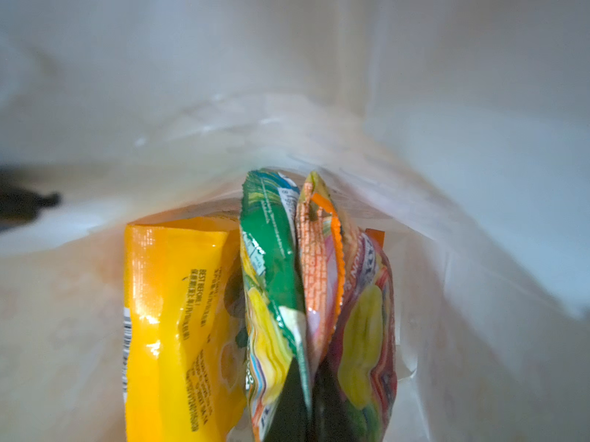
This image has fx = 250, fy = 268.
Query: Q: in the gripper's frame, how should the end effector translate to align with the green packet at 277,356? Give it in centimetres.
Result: Slide 1.0 centimetres to the left and 1.0 centimetres up.
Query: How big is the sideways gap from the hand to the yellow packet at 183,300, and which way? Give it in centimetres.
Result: Roughly 6.4 centimetres to the left for the yellow packet at 183,300.
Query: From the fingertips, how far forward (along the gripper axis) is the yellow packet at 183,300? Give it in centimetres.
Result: About 3.6 centimetres, forward only.
